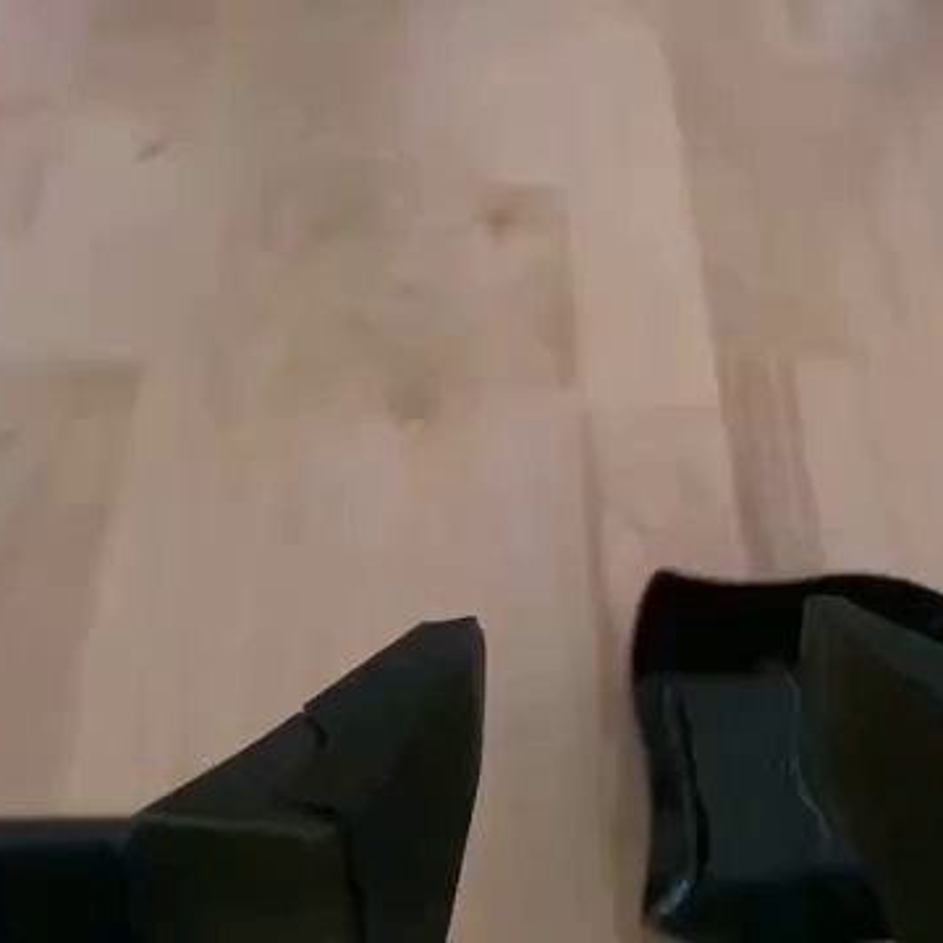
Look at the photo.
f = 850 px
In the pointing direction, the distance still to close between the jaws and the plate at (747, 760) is 7 centimetres.
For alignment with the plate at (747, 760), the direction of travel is right.
